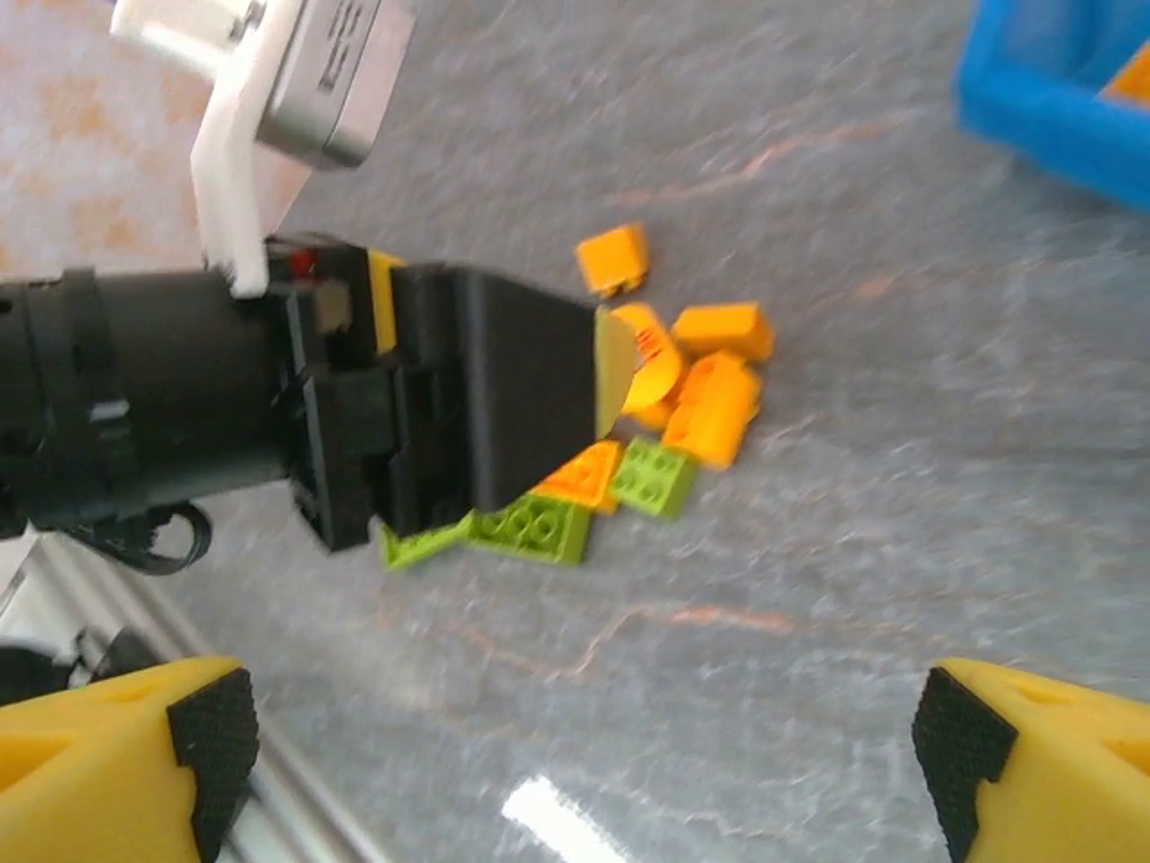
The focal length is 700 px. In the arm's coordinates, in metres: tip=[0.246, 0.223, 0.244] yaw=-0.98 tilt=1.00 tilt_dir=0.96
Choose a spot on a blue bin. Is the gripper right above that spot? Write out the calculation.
Blue bin: at (1039, 58)
Where the gripper would land: (876, 738)
Gap right in the image ≈ 0.122 m
Gap up in the image ≈ 0.268 m
Image right, in the arm's axes = (cos(yaw), sin(yaw)) = (cos(-0.98), sin(-0.98)) = (0.557, -0.830)
Image up, in the arm's axes = (-sin(yaw), cos(yaw)) = (0.830, 0.557)
Move = gap right × image right + gap up × image up = 0.122 × (0.557, -0.830) + 0.268 × (0.830, 0.557) = (0.290, 0.048) m
Goal = tip + move = (0.246, 0.223) + (0.290, 0.048) = (0.536, 0.271) m
Length of the move = √(0.290² + 0.048²) = 0.294 m
Lined up (within 0.02 m)? 0.294 ≥ 0.02, so no
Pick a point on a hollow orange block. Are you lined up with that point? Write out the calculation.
Hollow orange block: at (721, 391)
Where the gripper would land: (876, 738)
Gap right in the image ≈ -0.038 m
Gap up in the image ≈ 0.148 m
Image right, in the arm's axes = (cos(yaw), sin(yaw)) = (cos(-0.98), sin(-0.98)) = (0.557, -0.830)
Image up, in the arm's axes = (-sin(yaw), cos(yaw)) = (0.830, 0.557)
Move = gap right × image right + gap up × image up = -0.038 × (0.557, -0.830) + 0.148 × (0.830, 0.557) = (0.102, 0.114) m
Goal = tip + move = (0.246, 0.223) + (0.102, 0.114) = (0.348, 0.337) m
Length of the move = √(0.102² + 0.114²) = 0.153 m
Lined up (within 0.02 m)? 0.153 ≥ 0.02, so no
